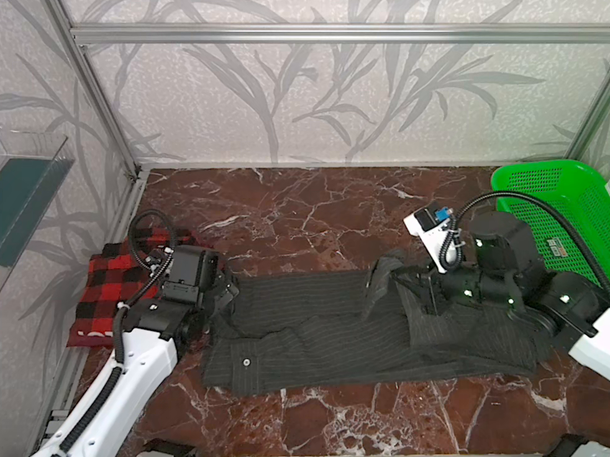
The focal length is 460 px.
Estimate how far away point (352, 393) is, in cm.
86.5
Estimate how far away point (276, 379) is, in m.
0.862
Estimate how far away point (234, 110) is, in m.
1.155
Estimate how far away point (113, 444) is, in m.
0.461
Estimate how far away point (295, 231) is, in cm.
111.5
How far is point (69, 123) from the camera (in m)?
1.015
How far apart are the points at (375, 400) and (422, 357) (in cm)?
12.2
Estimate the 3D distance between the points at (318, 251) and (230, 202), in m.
0.273
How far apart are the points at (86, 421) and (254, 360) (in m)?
0.451
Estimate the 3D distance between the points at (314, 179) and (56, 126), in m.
0.604
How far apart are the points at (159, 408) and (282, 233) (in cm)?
45.2
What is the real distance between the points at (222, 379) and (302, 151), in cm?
63.3
